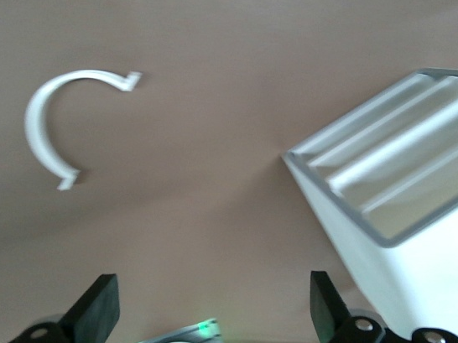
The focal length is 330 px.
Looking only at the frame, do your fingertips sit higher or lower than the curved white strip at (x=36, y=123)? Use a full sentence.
In the frame, the fingertips appear lower than the curved white strip at (x=36, y=123).

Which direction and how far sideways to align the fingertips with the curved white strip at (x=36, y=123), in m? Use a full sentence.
In the left-right direction, the curved white strip at (x=36, y=123) is displaced from the claw by 0.262 meters left.

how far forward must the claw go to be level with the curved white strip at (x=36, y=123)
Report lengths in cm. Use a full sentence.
The gripper's remaining advance to be level with the curved white strip at (x=36, y=123) is 28.1 centimeters.

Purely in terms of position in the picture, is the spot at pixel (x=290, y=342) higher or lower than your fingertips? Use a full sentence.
The spot at pixel (x=290, y=342) is lower in the picture.

